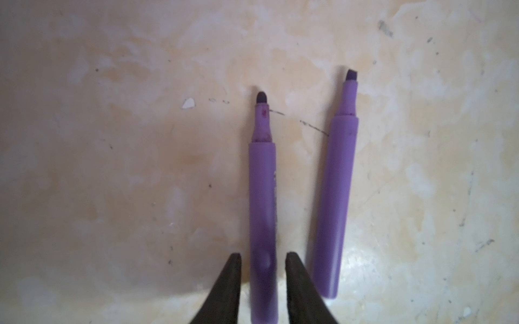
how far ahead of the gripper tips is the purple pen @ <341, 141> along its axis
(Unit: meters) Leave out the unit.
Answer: 0.031
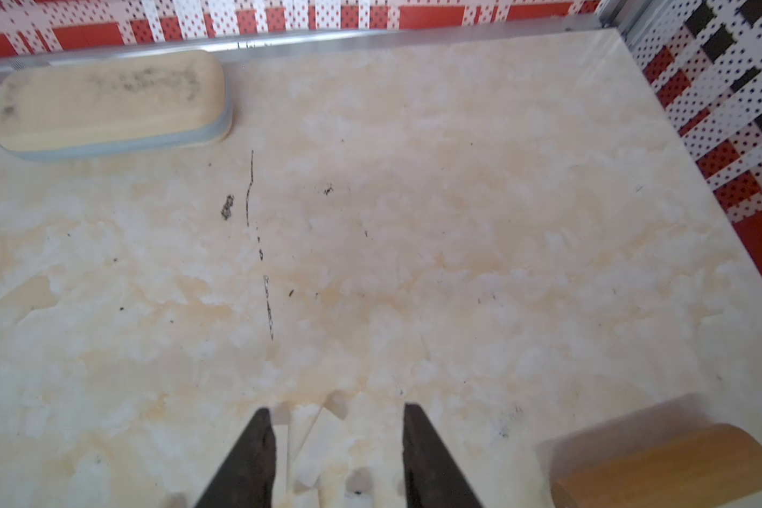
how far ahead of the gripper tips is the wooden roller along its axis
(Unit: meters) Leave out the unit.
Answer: 0.045
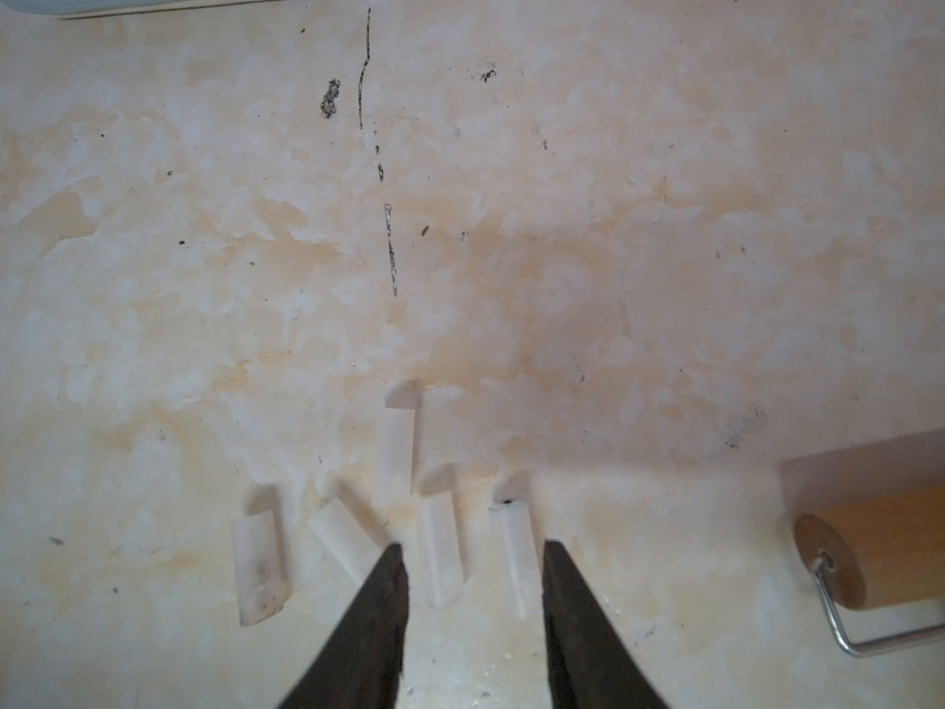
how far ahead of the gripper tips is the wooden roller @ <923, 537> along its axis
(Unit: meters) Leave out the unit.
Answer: 0.027
